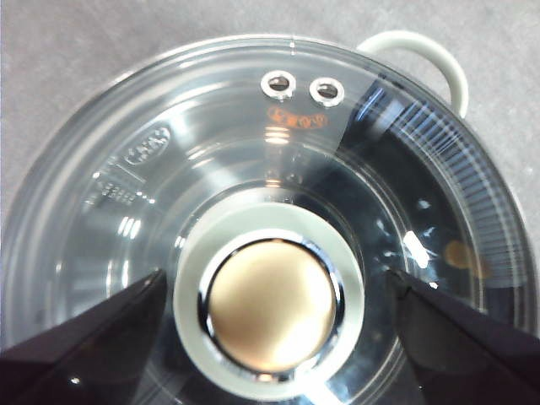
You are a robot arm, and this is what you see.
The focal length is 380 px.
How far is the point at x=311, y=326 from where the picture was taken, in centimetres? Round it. 12cm.
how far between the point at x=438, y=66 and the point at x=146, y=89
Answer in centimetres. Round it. 16cm.
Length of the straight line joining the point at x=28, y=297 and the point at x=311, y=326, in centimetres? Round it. 14cm.
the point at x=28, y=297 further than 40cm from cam No.
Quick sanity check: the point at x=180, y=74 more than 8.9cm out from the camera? Yes.
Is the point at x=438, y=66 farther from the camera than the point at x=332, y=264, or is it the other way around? The point at x=438, y=66.
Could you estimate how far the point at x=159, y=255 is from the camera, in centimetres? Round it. 22cm.
